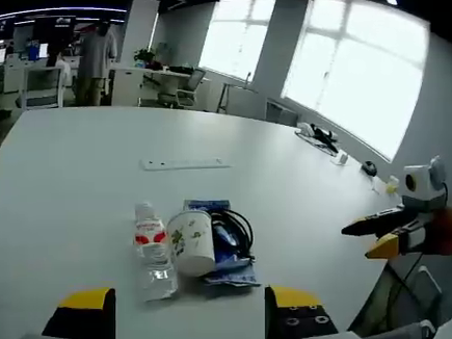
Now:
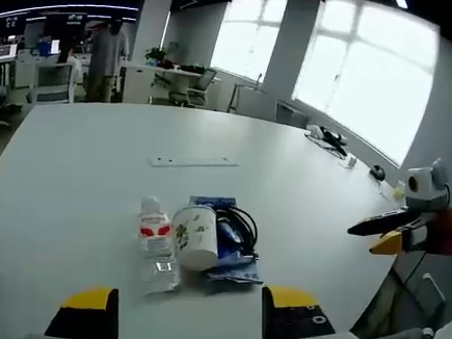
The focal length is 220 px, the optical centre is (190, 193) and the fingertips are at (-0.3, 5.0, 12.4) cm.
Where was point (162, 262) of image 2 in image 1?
[158, 270]
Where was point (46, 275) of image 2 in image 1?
[40, 282]
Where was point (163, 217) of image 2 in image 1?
[158, 224]
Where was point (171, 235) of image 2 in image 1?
[167, 242]
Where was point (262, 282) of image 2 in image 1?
[260, 284]
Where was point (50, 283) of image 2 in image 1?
[45, 291]
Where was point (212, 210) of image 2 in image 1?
[207, 214]
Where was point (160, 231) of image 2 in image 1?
[156, 238]
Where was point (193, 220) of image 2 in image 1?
[189, 226]
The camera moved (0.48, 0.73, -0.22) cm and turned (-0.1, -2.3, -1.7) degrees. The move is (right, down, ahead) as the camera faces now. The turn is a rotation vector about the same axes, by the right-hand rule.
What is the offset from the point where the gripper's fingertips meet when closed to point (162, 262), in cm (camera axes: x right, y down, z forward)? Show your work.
In image 1: (158, 270)
Lens distortion: small
Corrected for the turn = (158, 270) rotated by (0.1, 2.3, 1.7) degrees = (165, 268)
Parallax in y = 268 − 262 = 6 px, too small to triangulate
Depth by eye ≈ 32.2 cm
Right of the camera ≈ -4.3 cm
Down from the camera ≈ 10.6 cm
Offset = (right, down, depth) − fingertips = (-4.3, 10.6, 32.2) − (-0.3, 5.0, 12.4) = (-4.0, 5.6, 19.8) cm
Would closing now pinch that exact spot? no
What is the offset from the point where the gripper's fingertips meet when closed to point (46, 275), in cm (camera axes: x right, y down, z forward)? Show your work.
In image 1: (40, 282)
Lens distortion: too large to triangulate
Depth by eye ≈ 26.0 cm
Right of the camera ≈ -21.6 cm
Down from the camera ≈ 12.2 cm
Offset = (right, down, depth) − fingertips = (-21.6, 12.2, 26.0) − (-0.3, 5.0, 12.4) = (-21.3, 7.2, 13.6) cm
Would closing now pinch that exact spot? no
